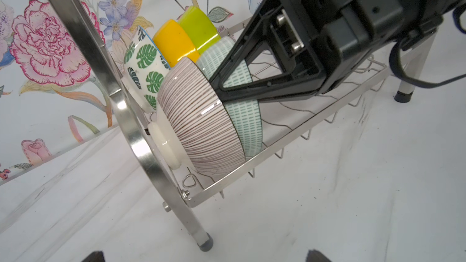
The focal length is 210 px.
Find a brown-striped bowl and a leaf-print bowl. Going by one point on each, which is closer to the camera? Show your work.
Brown-striped bowl: pixel (189, 101), depth ~ 15.7 cm
Leaf-print bowl: pixel (145, 63), depth ~ 23.5 cm
Depths: 15.7 < 23.5
Closer: brown-striped bowl
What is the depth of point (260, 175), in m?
0.261
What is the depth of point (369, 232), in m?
0.191
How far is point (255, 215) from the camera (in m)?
0.230
